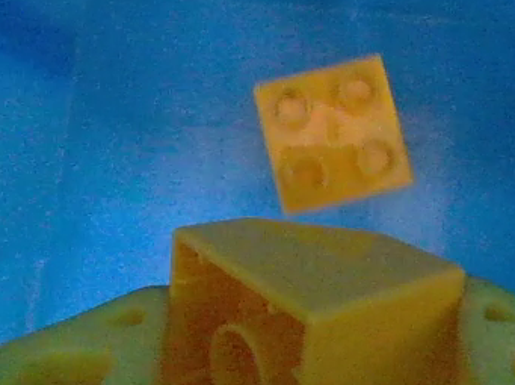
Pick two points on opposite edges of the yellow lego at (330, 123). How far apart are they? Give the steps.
True size ≈ 3.0 cm
Endpoints: (317, 70), (349, 199)
Size in pixels = sqrt((349 - 317)^2 + (199 - 70)^2) = 133 px
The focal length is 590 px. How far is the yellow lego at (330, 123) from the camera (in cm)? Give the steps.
Depth = focal length * true size / size in pixels = 590 * 3.0 / 133 = 13.3 cm
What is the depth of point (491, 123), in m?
0.153
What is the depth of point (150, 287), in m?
0.088
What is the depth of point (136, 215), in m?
0.152
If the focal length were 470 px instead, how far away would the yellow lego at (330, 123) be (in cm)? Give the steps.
Depth = focal length * true size / size in pixels = 470 * 3.0 / 133 = 10.6 cm
